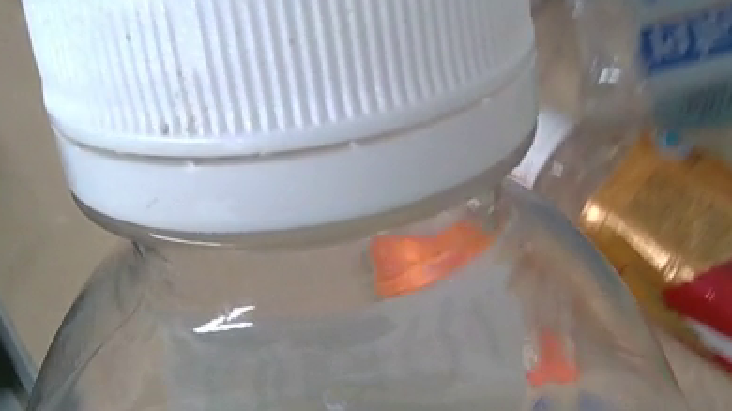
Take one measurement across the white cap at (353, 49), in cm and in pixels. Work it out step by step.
True span: about 4.3 cm
Endpoints: (44, 91), (531, 26)
Span in pixels = sqrt((531 - 44)^2 + (91 - 26)^2) = 491 px
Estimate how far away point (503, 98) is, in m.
0.064
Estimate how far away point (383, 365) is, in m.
0.064
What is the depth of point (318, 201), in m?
0.058
